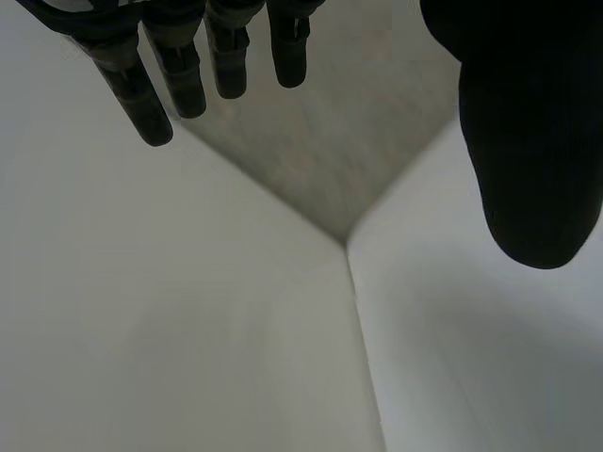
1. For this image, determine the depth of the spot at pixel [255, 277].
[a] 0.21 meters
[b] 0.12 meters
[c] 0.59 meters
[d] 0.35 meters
[d]
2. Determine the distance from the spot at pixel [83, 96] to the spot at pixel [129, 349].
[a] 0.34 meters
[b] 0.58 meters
[a]
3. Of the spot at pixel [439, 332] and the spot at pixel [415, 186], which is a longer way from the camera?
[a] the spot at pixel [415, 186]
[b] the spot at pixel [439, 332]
[a]
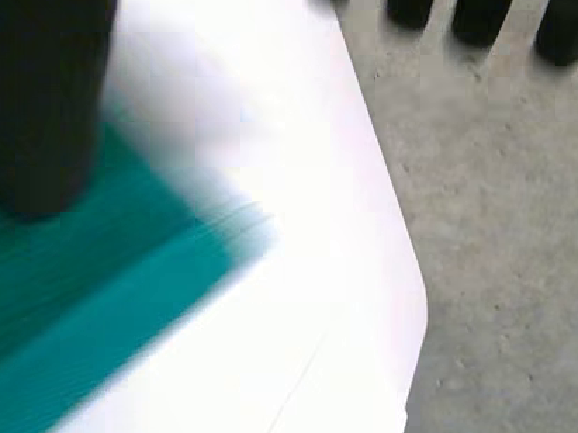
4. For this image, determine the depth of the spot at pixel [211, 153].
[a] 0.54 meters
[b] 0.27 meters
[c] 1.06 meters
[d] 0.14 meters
[b]
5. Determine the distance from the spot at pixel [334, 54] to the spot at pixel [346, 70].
0.03 meters
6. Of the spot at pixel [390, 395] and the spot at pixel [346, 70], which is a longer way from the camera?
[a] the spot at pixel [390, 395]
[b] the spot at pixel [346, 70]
[b]
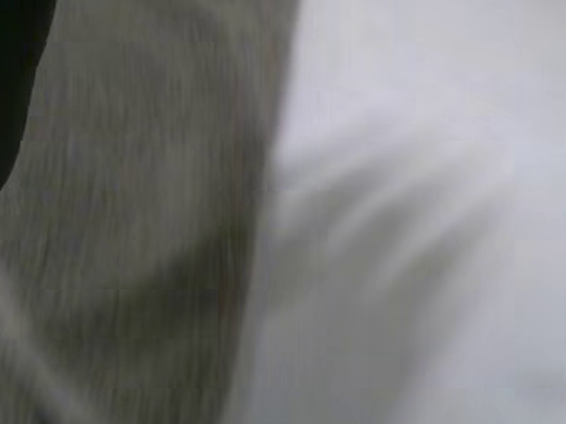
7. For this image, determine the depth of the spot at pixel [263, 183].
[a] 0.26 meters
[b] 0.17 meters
[a]
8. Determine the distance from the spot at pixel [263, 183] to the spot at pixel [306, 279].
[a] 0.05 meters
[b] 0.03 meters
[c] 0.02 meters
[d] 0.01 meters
[a]
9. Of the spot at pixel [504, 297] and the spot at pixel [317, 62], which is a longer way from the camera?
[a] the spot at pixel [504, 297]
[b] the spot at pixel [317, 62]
[b]
